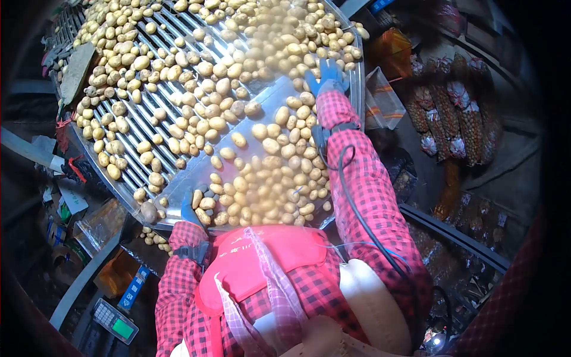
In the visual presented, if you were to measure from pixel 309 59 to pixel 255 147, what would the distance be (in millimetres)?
320

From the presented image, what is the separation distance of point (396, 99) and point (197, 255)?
1118mm

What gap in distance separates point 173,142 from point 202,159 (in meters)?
0.107

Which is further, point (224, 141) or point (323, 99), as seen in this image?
point (224, 141)

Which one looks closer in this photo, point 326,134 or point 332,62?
point 326,134

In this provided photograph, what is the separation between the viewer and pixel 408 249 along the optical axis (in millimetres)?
183

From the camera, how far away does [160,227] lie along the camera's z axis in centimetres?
49.1

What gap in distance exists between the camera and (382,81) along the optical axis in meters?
0.746

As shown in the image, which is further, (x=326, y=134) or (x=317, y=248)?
(x=326, y=134)

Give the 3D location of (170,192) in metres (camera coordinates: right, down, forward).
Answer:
(-0.340, 0.051, 0.527)

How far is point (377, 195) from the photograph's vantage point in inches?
10.34

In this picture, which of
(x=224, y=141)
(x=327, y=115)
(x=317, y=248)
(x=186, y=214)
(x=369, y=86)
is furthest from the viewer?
(x=369, y=86)

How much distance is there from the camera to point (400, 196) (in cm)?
134.2

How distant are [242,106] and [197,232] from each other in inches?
14.61

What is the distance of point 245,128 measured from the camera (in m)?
0.521

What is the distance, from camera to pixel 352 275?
0.202 m

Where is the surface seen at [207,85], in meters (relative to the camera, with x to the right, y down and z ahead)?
(-0.188, -0.256, 0.442)

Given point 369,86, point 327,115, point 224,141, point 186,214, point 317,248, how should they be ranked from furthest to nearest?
point 369,86, point 224,141, point 186,214, point 327,115, point 317,248

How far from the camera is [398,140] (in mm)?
1432

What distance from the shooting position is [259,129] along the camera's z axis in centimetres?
50.7

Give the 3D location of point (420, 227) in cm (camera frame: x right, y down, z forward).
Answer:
(150.0, 52.2, 139.8)

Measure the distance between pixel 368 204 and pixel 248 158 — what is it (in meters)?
0.379

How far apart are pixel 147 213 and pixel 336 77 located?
28.02 inches
